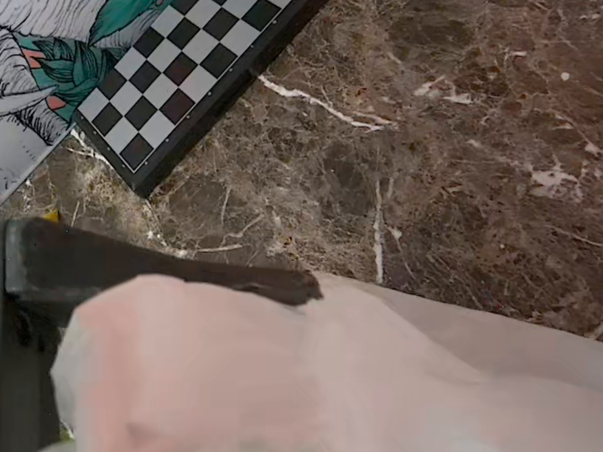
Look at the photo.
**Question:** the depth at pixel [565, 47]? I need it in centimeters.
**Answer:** ~54.8 centimeters

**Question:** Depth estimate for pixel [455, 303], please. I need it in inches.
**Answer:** ~20.0 inches

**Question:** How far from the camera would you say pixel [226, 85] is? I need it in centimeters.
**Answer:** ~58.2 centimeters

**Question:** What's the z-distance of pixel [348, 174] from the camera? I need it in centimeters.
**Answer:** ~55.6 centimeters

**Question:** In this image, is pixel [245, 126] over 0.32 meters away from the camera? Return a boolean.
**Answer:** True

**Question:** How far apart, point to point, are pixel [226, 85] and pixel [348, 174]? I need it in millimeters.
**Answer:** ~144 millimeters

